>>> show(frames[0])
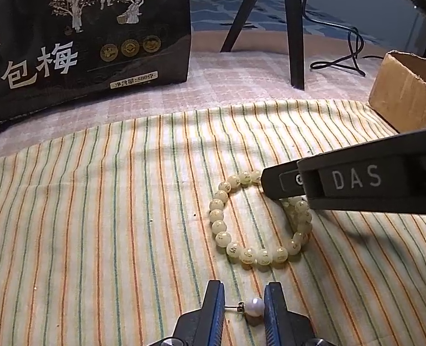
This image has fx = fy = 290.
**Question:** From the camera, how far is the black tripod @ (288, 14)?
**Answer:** 0.277m

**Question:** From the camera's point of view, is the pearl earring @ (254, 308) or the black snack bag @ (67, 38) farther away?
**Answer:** the black snack bag

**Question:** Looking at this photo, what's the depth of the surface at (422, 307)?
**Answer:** 0.109m

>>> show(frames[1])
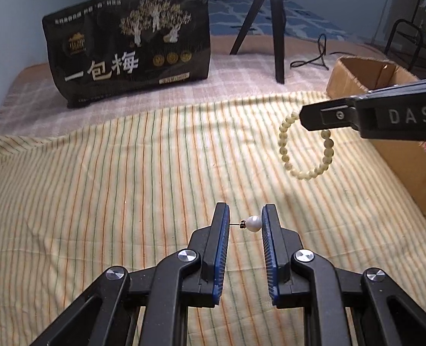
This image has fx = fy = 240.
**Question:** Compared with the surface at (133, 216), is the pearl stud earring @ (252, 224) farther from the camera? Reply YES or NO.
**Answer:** NO

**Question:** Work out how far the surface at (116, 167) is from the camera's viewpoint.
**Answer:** 0.232m

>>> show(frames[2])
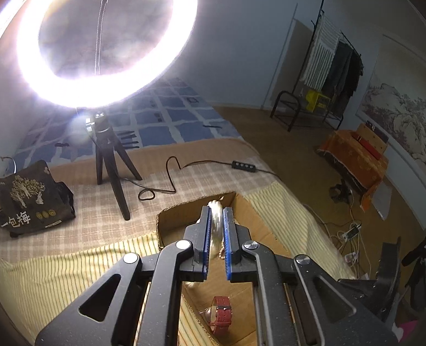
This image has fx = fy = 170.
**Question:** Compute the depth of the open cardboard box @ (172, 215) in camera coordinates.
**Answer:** 0.276m

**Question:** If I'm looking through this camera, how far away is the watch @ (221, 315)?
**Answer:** 0.158m

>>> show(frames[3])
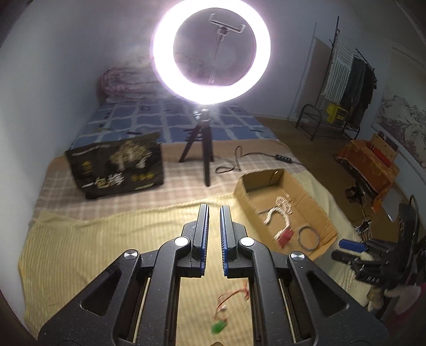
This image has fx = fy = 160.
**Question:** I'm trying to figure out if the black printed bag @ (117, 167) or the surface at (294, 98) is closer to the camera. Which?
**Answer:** the black printed bag @ (117, 167)

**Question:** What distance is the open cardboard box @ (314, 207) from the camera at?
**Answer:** 0.365m

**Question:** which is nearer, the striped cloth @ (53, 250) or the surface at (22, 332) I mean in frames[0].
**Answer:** the surface at (22, 332)

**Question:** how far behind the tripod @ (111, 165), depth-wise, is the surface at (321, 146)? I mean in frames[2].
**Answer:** 1.176m

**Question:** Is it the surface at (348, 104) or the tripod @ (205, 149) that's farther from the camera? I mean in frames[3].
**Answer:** the surface at (348, 104)

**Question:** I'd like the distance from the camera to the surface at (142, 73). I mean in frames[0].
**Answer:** 0.260m

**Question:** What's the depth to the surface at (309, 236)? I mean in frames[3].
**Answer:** 0.344m

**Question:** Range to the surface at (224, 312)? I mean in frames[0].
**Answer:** 0.107m

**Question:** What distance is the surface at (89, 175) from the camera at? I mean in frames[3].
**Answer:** 0.305m

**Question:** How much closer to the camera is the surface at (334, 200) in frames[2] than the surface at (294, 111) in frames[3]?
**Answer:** 1.075m

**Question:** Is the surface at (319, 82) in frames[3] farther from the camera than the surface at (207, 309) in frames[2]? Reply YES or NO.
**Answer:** YES

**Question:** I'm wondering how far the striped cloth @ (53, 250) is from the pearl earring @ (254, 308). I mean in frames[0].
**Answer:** 0.107m

